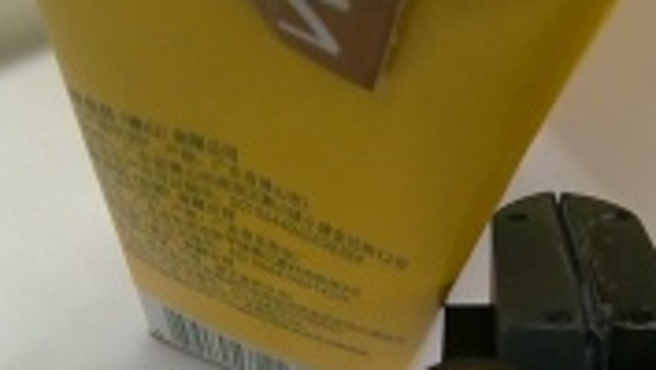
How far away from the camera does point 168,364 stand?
0.139 meters

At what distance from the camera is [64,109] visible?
0.161 metres

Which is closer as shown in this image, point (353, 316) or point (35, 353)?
point (353, 316)

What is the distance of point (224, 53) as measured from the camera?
7.0 centimetres

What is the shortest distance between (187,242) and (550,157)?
0.089 m

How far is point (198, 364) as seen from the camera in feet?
0.456

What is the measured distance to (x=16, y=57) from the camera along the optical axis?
16.5cm

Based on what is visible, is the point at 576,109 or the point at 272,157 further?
the point at 576,109

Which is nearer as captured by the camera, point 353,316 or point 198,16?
point 198,16

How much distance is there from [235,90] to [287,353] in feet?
0.171

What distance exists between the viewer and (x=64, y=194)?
15.3 centimetres

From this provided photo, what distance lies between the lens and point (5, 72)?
16.4 cm

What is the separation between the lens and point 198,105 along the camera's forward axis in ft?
0.252

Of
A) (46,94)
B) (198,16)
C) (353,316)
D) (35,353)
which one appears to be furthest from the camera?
(46,94)

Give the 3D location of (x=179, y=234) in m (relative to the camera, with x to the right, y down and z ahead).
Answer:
(-0.017, 0.006, 0.097)

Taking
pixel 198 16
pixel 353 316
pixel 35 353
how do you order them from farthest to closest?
pixel 35 353, pixel 353 316, pixel 198 16

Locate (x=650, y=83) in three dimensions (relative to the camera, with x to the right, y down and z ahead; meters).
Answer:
(0.056, -0.018, 0.134)

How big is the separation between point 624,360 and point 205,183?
0.045 metres

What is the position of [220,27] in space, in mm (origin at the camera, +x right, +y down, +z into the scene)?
(-8, -12, 68)

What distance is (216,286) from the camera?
0.109 metres

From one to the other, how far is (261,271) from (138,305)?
0.051 metres

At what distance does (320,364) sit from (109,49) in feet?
0.164

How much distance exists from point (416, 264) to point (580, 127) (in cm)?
9.0
